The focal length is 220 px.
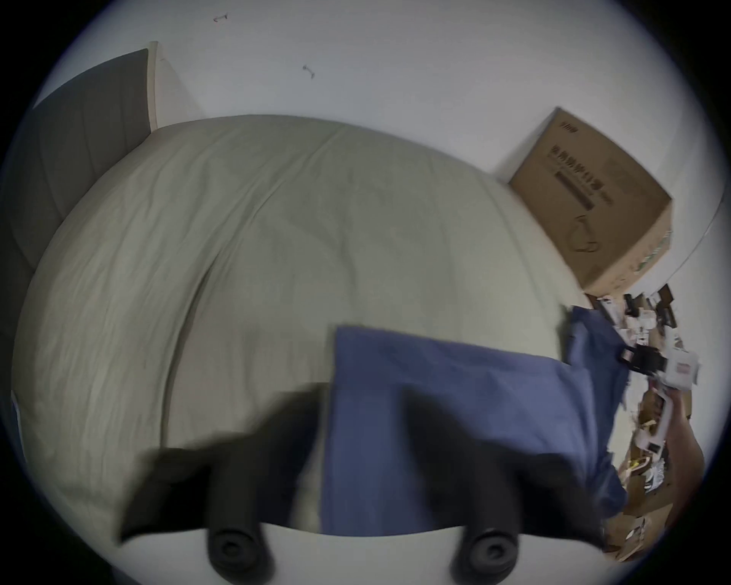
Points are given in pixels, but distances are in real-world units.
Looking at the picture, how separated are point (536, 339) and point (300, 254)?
0.36 meters

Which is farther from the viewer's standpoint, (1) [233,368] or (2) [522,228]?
(2) [522,228]

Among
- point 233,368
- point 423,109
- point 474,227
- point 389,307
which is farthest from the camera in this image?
point 423,109

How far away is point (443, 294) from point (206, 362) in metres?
0.26

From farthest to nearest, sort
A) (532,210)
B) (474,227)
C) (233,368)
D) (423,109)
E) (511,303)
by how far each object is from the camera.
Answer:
1. (532,210)
2. (423,109)
3. (474,227)
4. (511,303)
5. (233,368)

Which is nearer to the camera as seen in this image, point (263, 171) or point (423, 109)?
point (263, 171)

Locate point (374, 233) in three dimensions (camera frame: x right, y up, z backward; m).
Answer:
(0.012, 0.079, -0.280)

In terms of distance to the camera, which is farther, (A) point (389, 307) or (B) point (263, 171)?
(B) point (263, 171)

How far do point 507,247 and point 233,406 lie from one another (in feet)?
1.67

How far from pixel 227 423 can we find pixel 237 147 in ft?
1.58

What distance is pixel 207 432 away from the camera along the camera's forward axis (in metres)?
0.11

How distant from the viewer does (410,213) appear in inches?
13.10

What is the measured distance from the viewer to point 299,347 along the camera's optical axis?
0.573ft

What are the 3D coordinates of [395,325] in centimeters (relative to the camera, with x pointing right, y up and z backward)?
(2.9, -3.1, -21.3)

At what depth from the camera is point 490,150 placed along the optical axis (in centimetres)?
66.5

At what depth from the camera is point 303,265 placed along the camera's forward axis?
0.727 feet

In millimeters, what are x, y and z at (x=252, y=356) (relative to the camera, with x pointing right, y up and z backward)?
(-93, -52, -159)

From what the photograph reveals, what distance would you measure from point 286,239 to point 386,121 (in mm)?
656

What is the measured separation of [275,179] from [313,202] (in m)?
0.09

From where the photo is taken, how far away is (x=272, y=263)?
0.696ft

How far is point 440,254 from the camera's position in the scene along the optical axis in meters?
0.30

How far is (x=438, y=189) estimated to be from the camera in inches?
16.92

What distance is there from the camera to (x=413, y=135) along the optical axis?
2.081 feet
